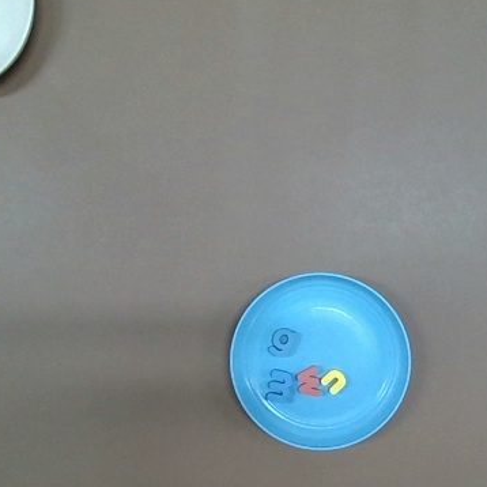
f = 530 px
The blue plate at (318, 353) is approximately 0.20 m in width.
